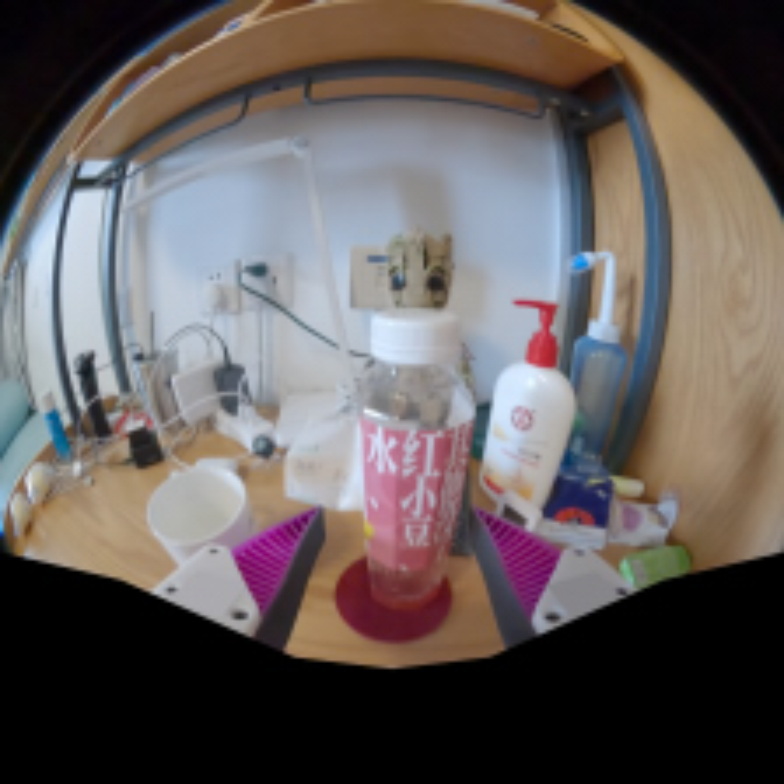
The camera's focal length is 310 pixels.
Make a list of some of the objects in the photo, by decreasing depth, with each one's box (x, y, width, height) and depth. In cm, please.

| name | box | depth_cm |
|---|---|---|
| white power adapter | [203, 280, 21, 35] | 40.7 |
| white power adapter | [172, 360, 48, 64] | 36.0 |
| black plug | [214, 364, 34, 52] | 36.0 |
| black plug | [130, 427, 34, 42] | 29.7 |
| clear plastic bottle | [570, 332, 56, 137] | 26.9 |
| blue squeeze bottle | [564, 252, 62, 224] | 26.3 |
| beige toy figure | [388, 231, 64, 77] | 26.0 |
| white pump bottle | [480, 301, 98, 207] | 22.1 |
| white cup | [147, 466, 105, 98] | 18.8 |
| dark red round coaster | [336, 556, 116, 88] | 17.7 |
| clear plastic bottle | [360, 308, 116, 301] | 11.2 |

